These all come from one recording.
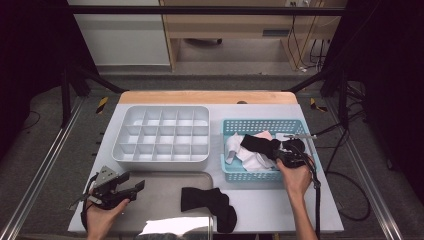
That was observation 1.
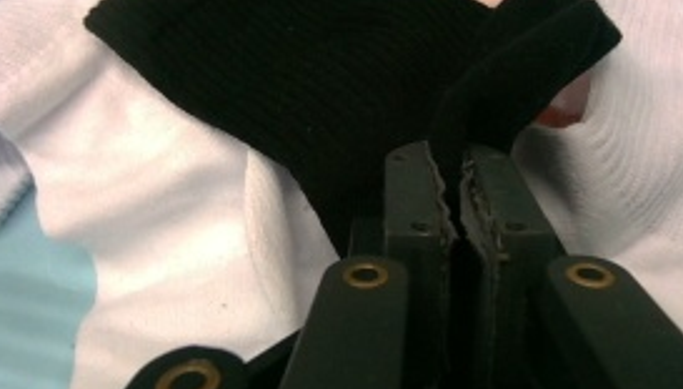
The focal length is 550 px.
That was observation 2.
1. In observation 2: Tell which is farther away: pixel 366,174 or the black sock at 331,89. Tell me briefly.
Farther: the black sock at 331,89
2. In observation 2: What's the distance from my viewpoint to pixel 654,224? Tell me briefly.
132 millimetres, roughly.
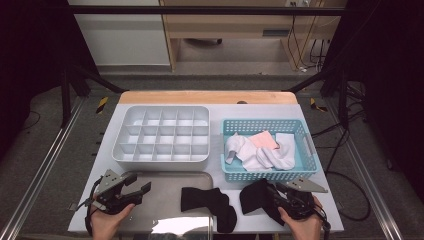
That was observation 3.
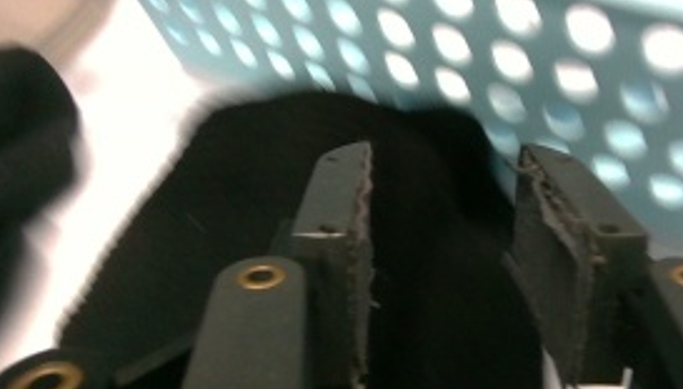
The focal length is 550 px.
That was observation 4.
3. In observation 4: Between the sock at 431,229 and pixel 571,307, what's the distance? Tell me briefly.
approx 38 millimetres
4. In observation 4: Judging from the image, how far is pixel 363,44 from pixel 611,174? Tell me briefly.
My estimate is 73 millimetres.
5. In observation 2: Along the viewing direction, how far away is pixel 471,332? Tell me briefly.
Maybe 82 millimetres.
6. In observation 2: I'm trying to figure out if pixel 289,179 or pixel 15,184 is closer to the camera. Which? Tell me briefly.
Pretty sure it's pixel 289,179.
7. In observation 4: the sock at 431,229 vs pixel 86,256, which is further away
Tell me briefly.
That would be pixel 86,256.
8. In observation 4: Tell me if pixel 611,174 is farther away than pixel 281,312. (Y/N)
Y
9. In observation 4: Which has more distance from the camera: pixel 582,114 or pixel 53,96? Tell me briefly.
Pixel 53,96 is deeper.
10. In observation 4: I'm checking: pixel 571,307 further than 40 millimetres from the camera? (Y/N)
Y
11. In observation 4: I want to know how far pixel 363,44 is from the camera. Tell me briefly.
Depth: 143 millimetres.
